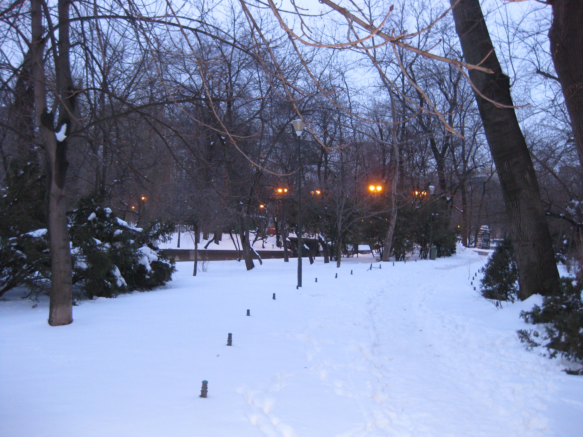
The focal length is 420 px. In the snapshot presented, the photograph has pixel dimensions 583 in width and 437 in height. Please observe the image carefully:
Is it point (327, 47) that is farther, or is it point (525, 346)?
point (525, 346)

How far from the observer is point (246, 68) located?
619 inches

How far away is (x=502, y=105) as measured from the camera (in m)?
2.60

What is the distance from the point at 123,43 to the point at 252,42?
17.4 feet

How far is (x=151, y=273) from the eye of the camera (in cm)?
1224

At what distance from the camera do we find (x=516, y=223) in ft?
28.0

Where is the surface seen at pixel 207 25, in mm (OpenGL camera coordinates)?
(-1011, 2331, -5090)

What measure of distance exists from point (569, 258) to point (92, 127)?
12.1m

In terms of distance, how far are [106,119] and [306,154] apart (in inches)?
876

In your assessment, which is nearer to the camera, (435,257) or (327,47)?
(327,47)

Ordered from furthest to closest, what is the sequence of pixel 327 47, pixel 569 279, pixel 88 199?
pixel 88 199
pixel 569 279
pixel 327 47

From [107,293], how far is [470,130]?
3212cm

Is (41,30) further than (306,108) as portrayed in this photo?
No

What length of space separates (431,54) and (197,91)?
4.67 meters

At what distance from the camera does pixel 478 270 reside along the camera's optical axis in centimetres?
1667

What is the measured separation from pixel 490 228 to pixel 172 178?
17.4 m

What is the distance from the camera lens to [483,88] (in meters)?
8.44

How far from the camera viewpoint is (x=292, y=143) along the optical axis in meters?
22.7

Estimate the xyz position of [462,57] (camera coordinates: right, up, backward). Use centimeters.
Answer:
(345, 325, -852)

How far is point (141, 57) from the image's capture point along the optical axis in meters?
7.38

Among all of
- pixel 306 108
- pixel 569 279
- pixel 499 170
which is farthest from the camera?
pixel 306 108

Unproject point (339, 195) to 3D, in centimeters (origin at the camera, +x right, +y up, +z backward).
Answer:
(268, 130, -2345)

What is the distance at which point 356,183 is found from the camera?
23844 millimetres
